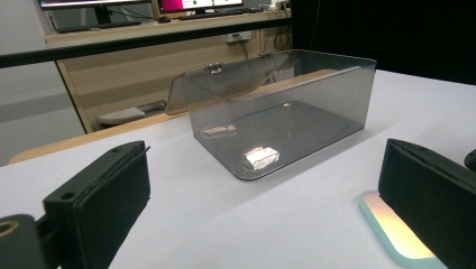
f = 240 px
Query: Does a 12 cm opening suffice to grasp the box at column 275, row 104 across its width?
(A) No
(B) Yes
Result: (A) No
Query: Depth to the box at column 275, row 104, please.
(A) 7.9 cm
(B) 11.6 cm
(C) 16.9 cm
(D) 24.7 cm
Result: (D) 24.7 cm
